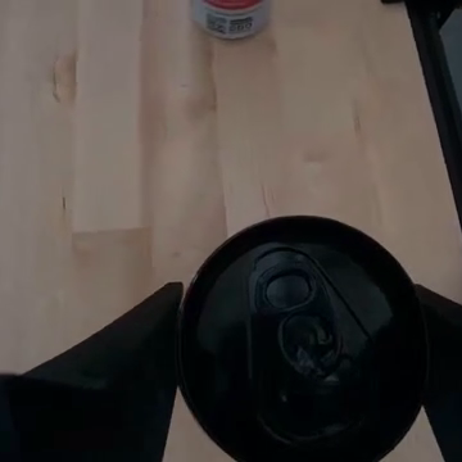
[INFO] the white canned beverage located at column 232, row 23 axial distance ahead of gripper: 20.9 cm
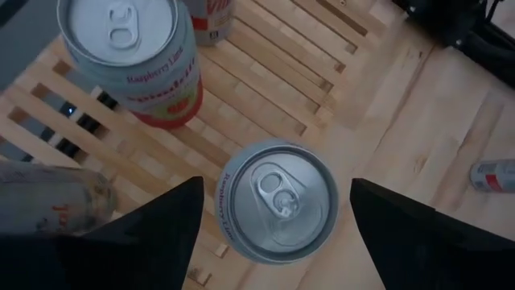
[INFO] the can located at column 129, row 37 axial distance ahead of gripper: 3.8 cm
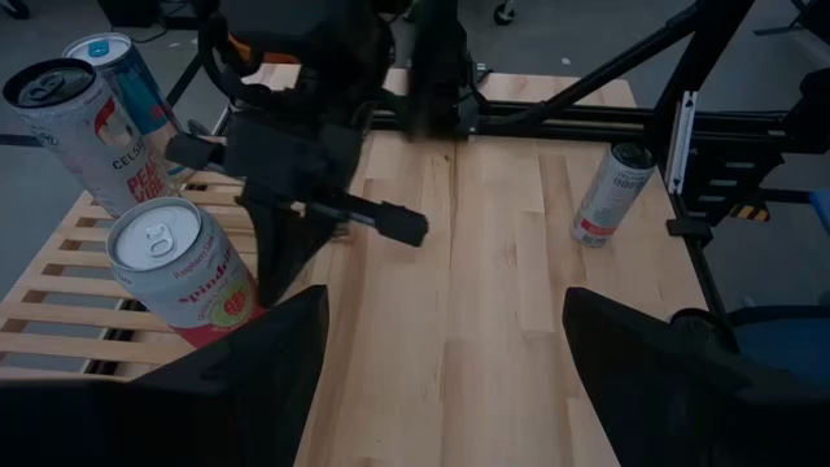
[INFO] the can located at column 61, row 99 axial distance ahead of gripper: 18.6 cm
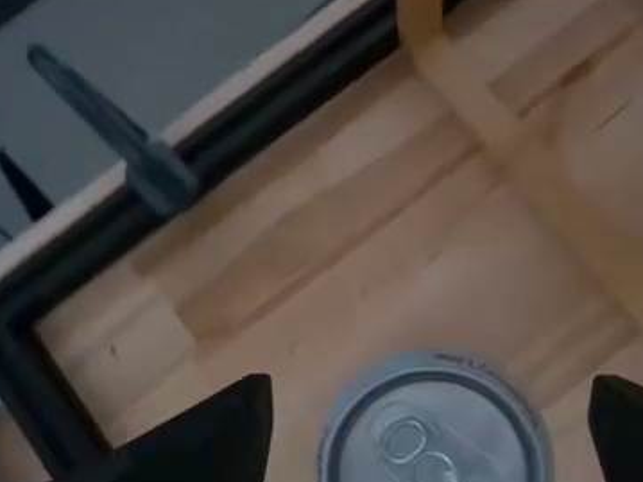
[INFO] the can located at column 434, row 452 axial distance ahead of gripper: 1.6 cm
